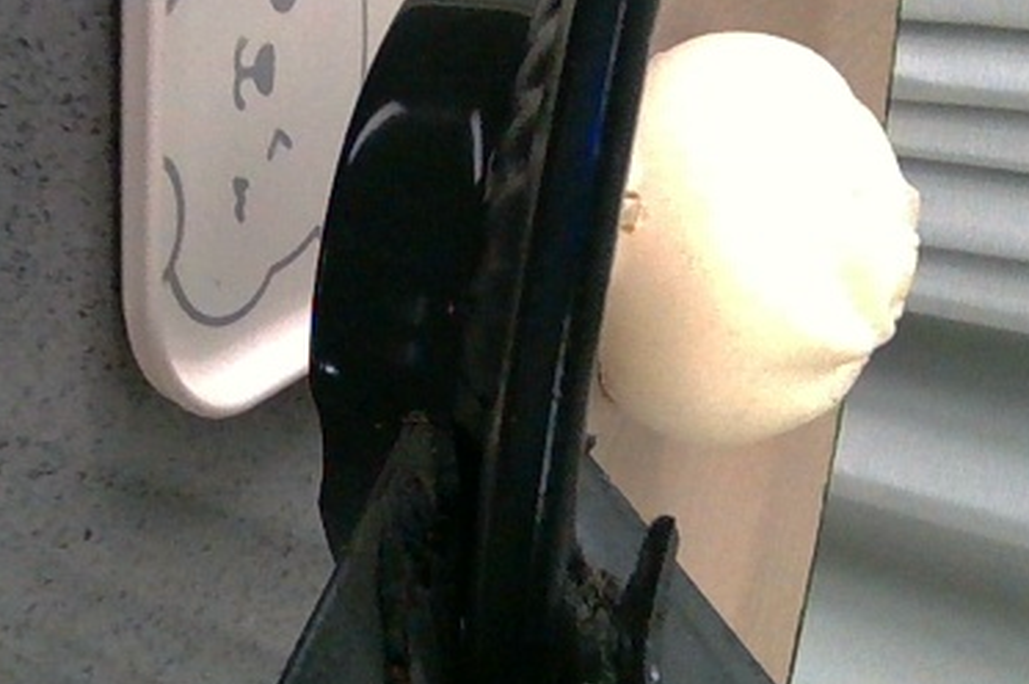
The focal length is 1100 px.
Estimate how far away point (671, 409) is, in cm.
14.0
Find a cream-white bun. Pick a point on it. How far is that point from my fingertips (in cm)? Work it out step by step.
Where the fingertips would meet: at (454, 447), depth ≈ 10.0 cm
Cream-white bun: at (768, 230), depth ≈ 13.0 cm
Ahead = object depth − fingertip depth = 13.0 − 10.0 = 3.0 cm
Right of the fingertips ≈ 4.0 cm
Down from the fingertips ≈ -1.9 cm
Distance = √(ahead² + right² + down²) = √(3.0² + 4.0² + (-1.9)²) = 5.3 cm
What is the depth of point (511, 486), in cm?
7.1
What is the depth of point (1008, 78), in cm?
37.5
